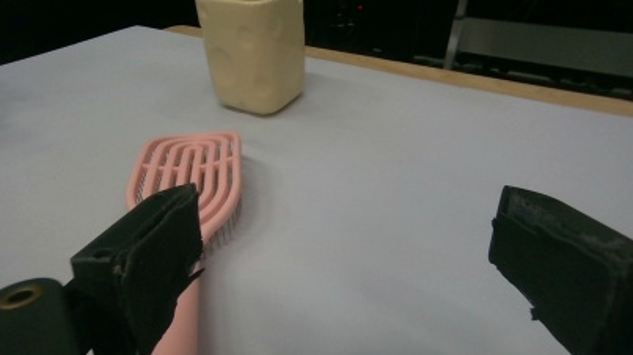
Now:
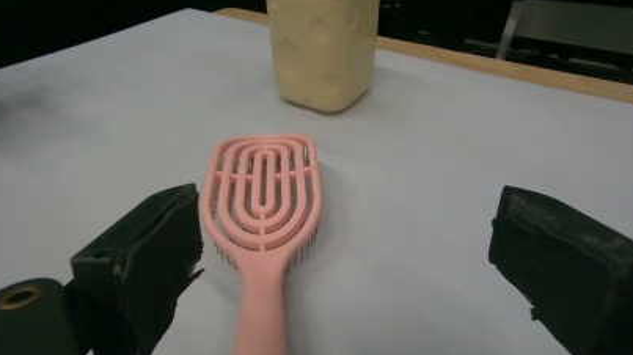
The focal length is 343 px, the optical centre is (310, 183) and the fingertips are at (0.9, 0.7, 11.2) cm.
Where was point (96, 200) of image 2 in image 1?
[29, 202]
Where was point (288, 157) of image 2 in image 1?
[214, 151]
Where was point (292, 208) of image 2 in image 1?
[213, 193]
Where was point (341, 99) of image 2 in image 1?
[274, 101]
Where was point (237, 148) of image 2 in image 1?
[167, 144]
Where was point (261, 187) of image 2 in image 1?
[186, 177]
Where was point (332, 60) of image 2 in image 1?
[260, 64]
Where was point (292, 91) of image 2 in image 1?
[228, 96]
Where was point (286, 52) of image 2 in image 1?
[219, 59]
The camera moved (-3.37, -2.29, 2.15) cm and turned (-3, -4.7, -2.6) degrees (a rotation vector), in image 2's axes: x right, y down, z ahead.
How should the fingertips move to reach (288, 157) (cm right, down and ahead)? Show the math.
In image 1: (214, 151)
Lens distortion: small
With the camera's turn undone = (214, 151) rotated by (3, 4.7, 2.6) degrees = (245, 130)
Shift in x = 245 - 288 = -43 px
Pixels from centre = 245 - 310 = -65 px
Depth = (focal length · move right - pixels from centre · move ahead) / shift = (343 · (-3.37) - (-65) · 2.15) / (-43) = (-1155.91 - (-139.75)) / (-43) = -1016.16 / (-43) = 23.6 cm
Right of the camera = (x - centre x) · depth / focal length = (288 - 310) · 23.6 / 343 = -1.5 cm
Down from the camera = (y - centre y) · depth / focal length = (157 - 183) · 23.6 / 343 = -1.8 cm
From the fingertips = (right, down, depth) - fingertips = (-1.5, -1.8, 23.6) - (0.9, 0.7, 11.2) = (-2.4, -2.5, 12.4) cm
Between the fingers? no
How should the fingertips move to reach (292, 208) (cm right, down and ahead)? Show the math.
In image 1: (213, 193)
Lens distortion: small
With the camera's turn undone = (213, 193) rotated by (3, 4.7, 2.6) degrees = (243, 171)
Shift in x = 243 - 292 = -49 px
Pixels from centre = 243 - 310 = -67 px
Depth = (focal length · move right - pixels from centre · move ahead) / shift = (343 · (-3.37) - (-67) · 2.15) / (-49) = (-1155.91 - (-144.05)) / (-49) = -1011.86 / (-49) = 20.7 cm
Right of the camera = (x - centre x) · depth / focal length = (292 - 310) · 20.7 / 343 = -1.1 cm
Down from the camera = (y - centre y) · depth / focal length = (208 - 183) · 20.7 / 343 = 1.5 cm
From the fingertips = (right, down, depth) - fingertips = (-1.1, 1.5, 20.7) - (0.9, 0.7, 11.2) = (-2.0, 0.8, 9.5) cm
Between the fingers? no
